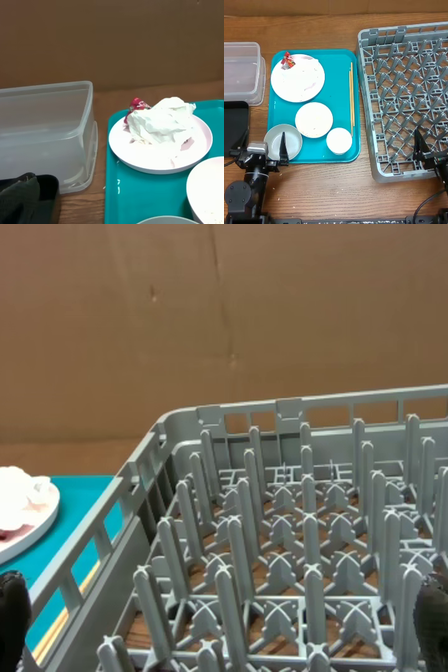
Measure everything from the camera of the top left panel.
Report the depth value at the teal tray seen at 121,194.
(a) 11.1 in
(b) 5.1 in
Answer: a
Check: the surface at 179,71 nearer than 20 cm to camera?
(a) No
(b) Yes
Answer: a
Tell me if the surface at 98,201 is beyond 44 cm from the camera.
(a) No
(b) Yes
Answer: a
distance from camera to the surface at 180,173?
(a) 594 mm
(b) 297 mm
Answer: b
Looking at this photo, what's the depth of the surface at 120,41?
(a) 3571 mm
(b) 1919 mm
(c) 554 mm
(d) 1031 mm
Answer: c
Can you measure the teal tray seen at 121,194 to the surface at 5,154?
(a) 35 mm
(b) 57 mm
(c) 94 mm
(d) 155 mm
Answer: d
